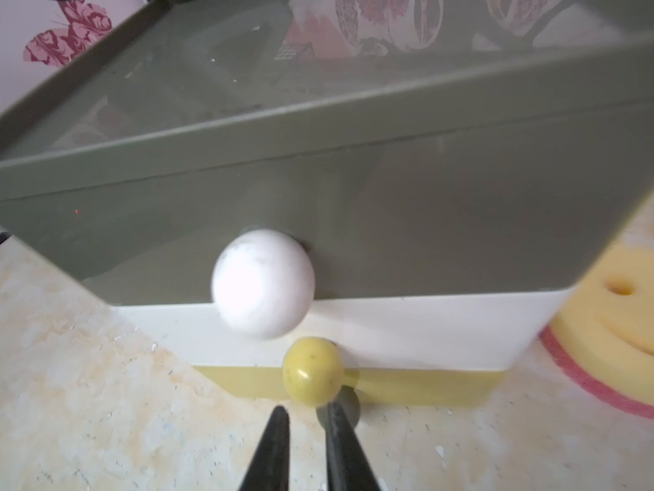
how wide the yellow knob at 312,377 is? In millimeters, please. 28
Looking at this photo, what's the depth of the yellow knob at 312,377? In millimeters, please. 125
What's the camera depth reading for the smiley-face sponge at 651,335? In millimeters, please. 175
